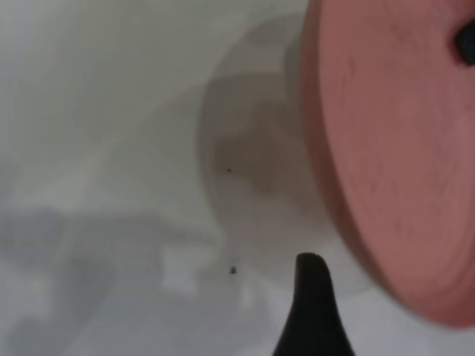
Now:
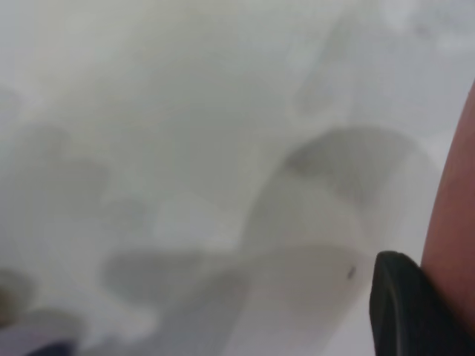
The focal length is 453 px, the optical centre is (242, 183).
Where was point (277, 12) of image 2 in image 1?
out of view
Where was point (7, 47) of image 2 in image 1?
out of view
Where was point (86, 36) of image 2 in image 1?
out of view
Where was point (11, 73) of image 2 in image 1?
out of view
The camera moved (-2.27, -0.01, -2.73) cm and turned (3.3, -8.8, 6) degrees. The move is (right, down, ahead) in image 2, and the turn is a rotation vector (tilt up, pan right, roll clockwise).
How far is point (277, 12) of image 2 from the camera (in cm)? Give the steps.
Same point in image 1: out of view, so can't triangulate
Depth by eye: about 34.1 cm
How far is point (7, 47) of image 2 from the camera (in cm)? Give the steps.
Same point in image 1: out of view, so can't triangulate
Depth by eye: about 29.2 cm
